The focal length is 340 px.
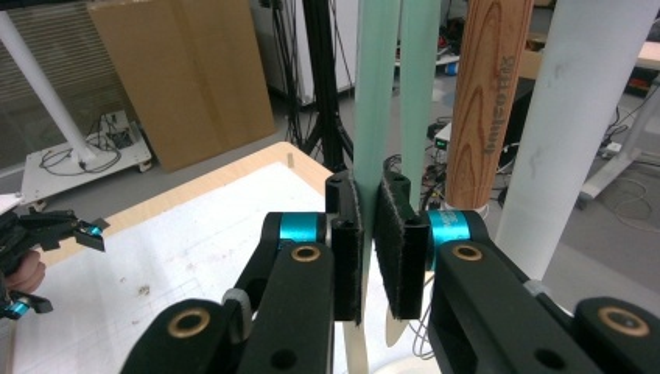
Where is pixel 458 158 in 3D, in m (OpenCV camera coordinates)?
(0.056, -0.012, 0.147)

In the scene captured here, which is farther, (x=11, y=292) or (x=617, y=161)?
(x=617, y=161)

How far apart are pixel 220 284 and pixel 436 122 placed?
75.45 inches

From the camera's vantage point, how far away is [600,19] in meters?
0.075

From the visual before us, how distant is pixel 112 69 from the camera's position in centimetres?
223.8

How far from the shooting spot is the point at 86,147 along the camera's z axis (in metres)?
1.990

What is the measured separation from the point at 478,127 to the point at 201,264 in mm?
517

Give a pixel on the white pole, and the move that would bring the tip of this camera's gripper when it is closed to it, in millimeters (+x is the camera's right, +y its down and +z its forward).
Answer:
(579, 117), offset (55, -24, -26)

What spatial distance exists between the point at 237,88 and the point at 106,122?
37.53 inches

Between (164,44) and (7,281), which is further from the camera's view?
(164,44)

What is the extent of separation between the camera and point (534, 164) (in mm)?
99

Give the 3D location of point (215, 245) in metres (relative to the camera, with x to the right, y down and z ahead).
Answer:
(-0.198, 0.102, 0.580)

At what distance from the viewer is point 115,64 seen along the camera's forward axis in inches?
63.50

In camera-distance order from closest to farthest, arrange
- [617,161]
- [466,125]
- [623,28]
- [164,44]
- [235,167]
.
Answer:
[623,28] → [466,125] → [235,167] → [617,161] → [164,44]

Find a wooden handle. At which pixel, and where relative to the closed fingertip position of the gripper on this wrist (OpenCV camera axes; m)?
[486,100], offset (0.050, -0.039, 0.016)

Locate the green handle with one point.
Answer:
(374, 86)

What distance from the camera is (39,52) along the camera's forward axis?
200.2 cm

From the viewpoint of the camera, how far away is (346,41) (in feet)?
7.510

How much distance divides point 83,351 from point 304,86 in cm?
187.3

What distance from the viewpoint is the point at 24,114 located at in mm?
2157
